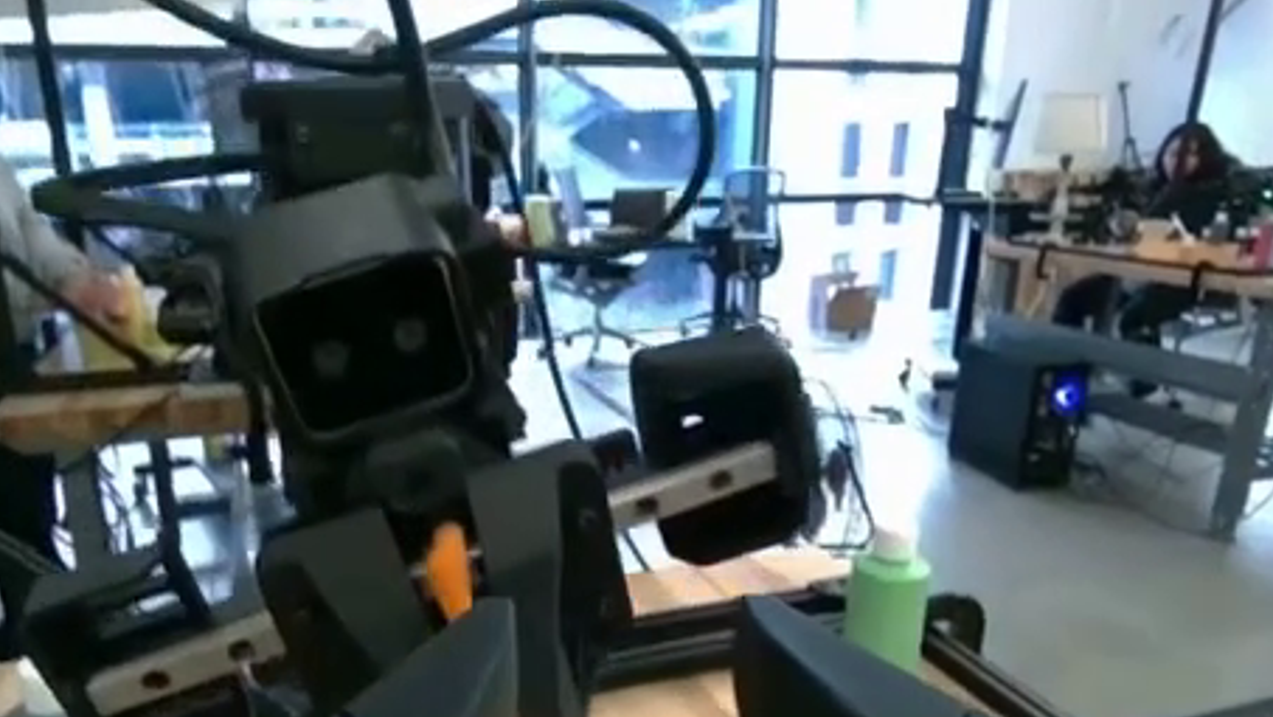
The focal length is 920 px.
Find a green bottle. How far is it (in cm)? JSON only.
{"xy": [889, 575], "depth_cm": 57.8}
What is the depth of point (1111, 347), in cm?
319.8
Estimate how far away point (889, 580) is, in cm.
57.7
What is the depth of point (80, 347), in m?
1.686
